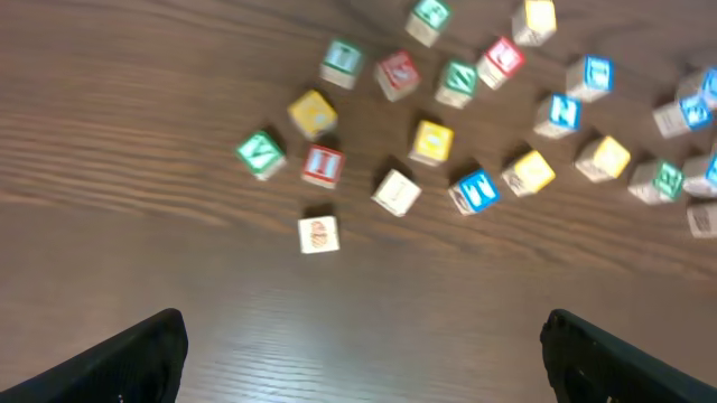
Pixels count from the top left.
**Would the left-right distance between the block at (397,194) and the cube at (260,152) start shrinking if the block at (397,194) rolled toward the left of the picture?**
Yes.

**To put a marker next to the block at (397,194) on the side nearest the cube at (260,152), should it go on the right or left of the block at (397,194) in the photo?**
Left.

